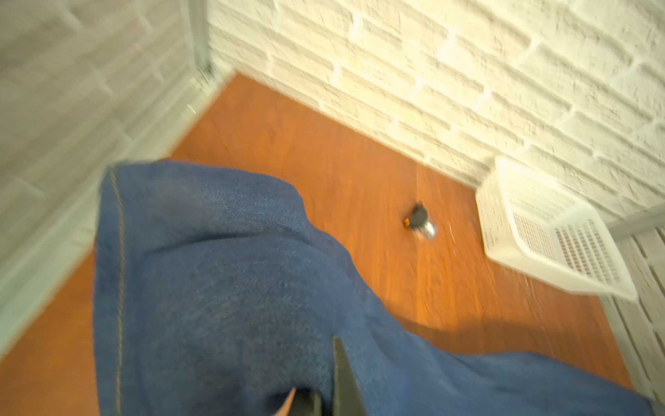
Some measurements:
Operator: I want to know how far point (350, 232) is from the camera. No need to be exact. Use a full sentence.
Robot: The scene depth at point (350, 232) is 47cm.
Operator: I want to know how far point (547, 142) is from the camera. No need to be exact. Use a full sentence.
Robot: The scene depth at point (547, 142) is 56cm.
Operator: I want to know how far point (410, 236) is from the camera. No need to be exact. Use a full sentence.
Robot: The scene depth at point (410, 236) is 52cm.
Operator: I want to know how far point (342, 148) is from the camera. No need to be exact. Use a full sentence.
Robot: The scene depth at point (342, 148) is 57cm.
